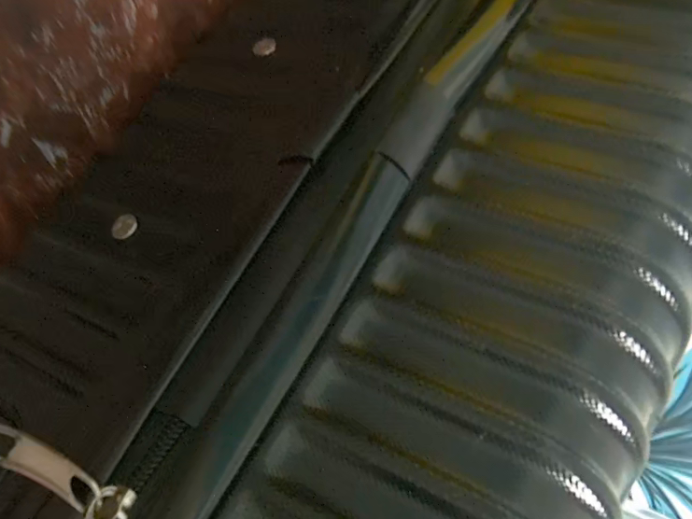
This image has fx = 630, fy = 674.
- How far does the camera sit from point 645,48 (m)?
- About 0.218 m.
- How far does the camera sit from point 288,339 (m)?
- About 0.164 m.
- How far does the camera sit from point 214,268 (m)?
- About 0.181 m.
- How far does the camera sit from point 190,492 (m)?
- About 0.143 m.
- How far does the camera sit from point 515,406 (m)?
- About 0.155 m.
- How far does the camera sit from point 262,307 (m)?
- About 0.169 m.
